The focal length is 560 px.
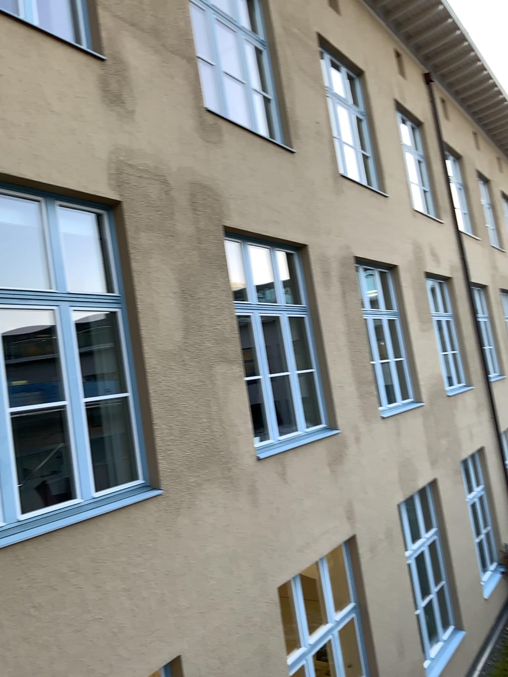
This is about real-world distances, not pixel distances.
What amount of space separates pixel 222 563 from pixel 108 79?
14.2 feet

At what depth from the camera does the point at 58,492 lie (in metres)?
4.04

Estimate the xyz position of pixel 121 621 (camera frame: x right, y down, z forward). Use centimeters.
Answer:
(-95, 211, 409)

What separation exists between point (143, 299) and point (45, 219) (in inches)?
40.1

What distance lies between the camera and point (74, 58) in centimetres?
465

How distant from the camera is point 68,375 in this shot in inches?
167

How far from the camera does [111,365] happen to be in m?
4.72

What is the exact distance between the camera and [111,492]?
4.38 meters

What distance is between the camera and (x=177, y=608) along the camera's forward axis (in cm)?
452

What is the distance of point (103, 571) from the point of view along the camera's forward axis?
13.3ft

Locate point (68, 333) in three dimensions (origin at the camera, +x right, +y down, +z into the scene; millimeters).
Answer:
(-1413, 16, 4324)

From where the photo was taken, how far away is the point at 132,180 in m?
4.91

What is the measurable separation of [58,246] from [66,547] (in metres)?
2.23

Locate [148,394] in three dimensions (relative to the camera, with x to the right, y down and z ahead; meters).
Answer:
(-0.89, 0.53, 4.78)

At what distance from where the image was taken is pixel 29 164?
4.14m
